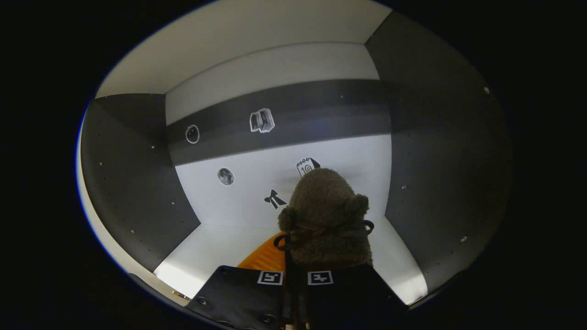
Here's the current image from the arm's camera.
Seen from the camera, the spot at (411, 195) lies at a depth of 0.176m.
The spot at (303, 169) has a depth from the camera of 0.259m.
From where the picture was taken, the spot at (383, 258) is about 0.159m away.
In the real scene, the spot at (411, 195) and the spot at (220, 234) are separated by 0.401m, point to point.
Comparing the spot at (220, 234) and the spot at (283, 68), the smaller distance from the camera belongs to the spot at (283, 68).
